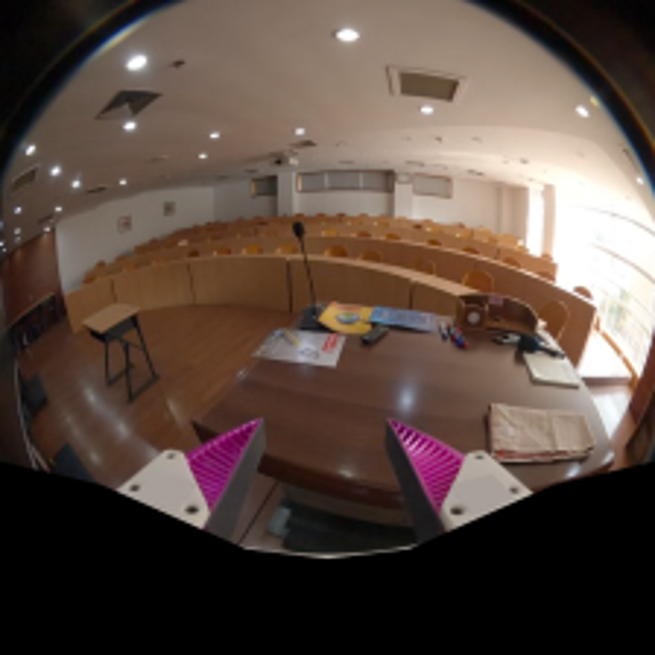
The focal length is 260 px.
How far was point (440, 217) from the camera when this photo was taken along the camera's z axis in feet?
20.498

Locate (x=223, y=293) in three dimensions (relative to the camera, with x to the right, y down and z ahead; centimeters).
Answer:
(-158.4, -49.8, 365.8)

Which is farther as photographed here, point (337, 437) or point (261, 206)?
point (261, 206)

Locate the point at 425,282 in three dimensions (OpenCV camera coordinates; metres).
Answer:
(0.881, -0.401, 2.172)

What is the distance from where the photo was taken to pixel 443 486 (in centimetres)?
7.9

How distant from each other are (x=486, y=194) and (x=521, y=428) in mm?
7519

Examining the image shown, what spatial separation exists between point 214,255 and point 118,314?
2.162 meters

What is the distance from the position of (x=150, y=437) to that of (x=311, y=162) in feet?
19.260

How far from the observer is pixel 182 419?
1.672 meters

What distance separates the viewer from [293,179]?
6.868 metres

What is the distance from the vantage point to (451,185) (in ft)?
18.812

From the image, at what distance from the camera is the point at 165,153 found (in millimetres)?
2190

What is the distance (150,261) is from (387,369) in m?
4.917

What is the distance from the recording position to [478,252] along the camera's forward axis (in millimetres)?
3468

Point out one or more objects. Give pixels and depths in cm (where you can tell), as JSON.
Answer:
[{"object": "folded towel", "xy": [539, 431]}, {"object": "small desk", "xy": [118, 328], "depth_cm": 152.9}, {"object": "dark wooden table", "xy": [352, 410], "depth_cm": 60.1}]

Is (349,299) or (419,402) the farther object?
(349,299)

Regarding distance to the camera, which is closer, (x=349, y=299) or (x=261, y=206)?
(x=349, y=299)

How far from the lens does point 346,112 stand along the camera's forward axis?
5.922 feet
